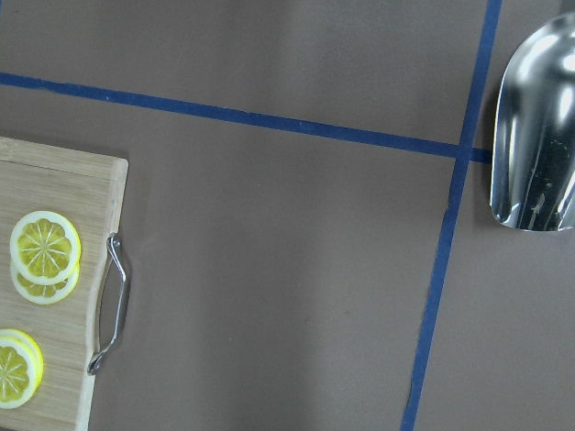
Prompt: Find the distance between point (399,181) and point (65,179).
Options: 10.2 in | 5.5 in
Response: 10.2 in

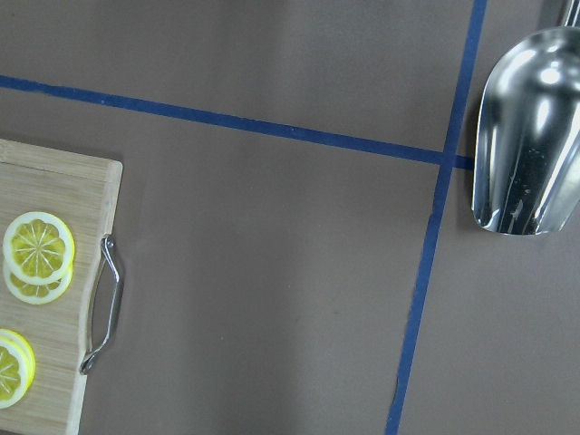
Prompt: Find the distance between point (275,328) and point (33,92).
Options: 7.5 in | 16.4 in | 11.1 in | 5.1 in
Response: 11.1 in

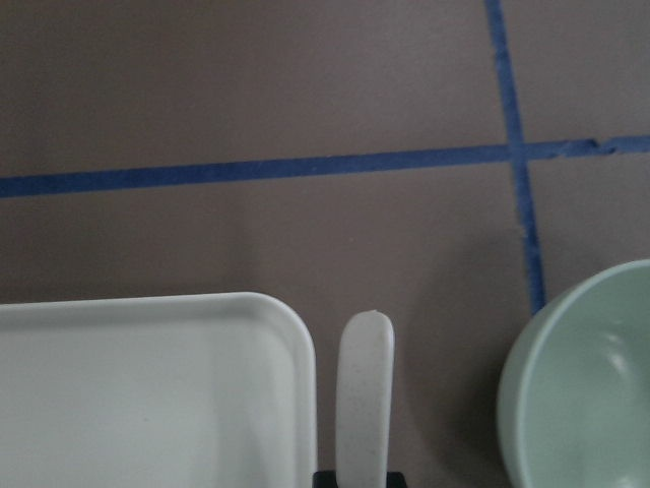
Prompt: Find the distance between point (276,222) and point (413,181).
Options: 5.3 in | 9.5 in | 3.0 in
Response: 3.0 in

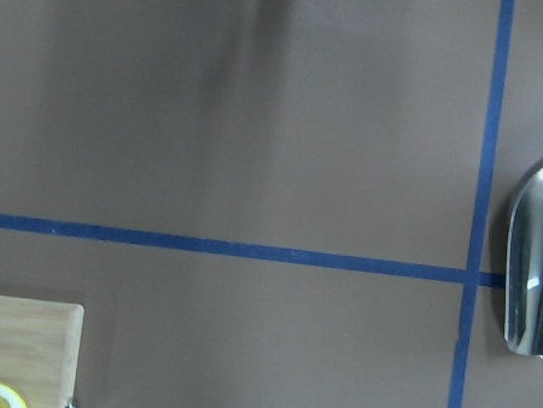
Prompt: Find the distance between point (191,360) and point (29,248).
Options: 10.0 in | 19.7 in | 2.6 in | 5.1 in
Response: 5.1 in

